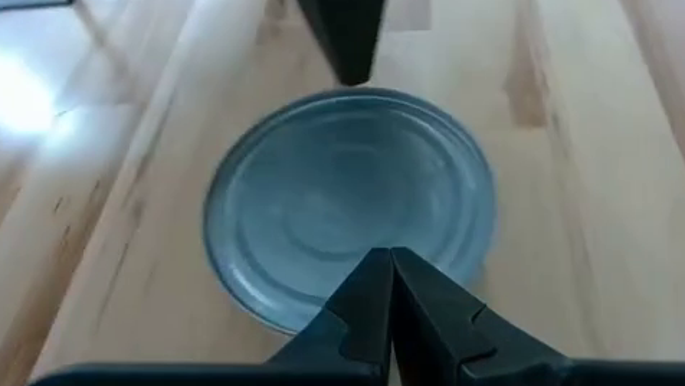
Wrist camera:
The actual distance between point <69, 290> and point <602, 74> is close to 22 centimetres.
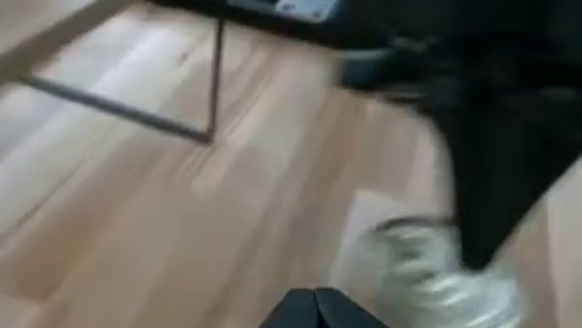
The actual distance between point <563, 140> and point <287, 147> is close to 22 centimetres.
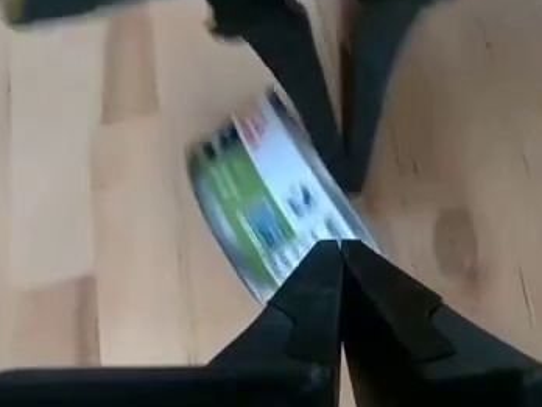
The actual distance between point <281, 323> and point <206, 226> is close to 16 centimetres.
